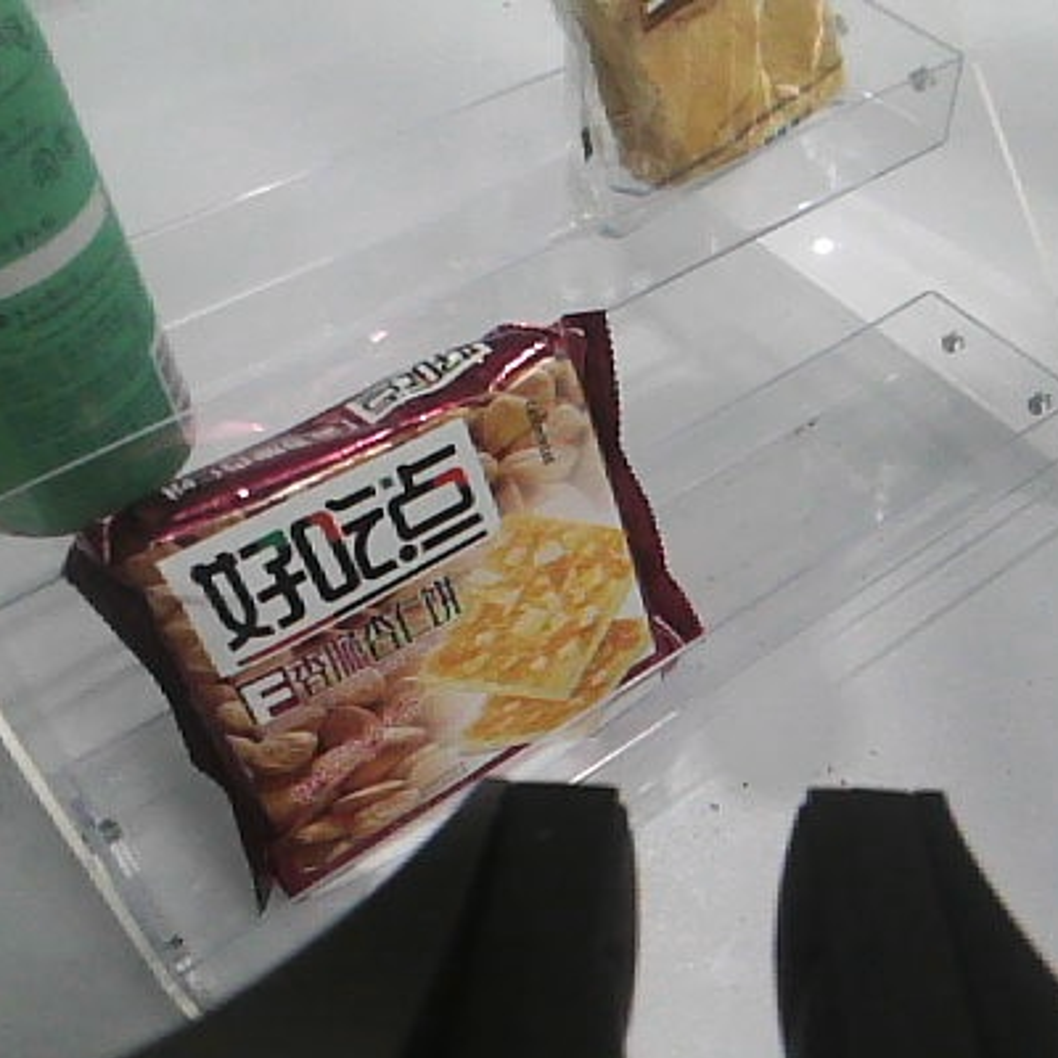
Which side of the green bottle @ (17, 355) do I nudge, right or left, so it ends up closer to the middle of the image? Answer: left
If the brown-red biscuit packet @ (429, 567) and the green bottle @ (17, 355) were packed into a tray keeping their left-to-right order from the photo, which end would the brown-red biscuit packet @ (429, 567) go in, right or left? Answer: right
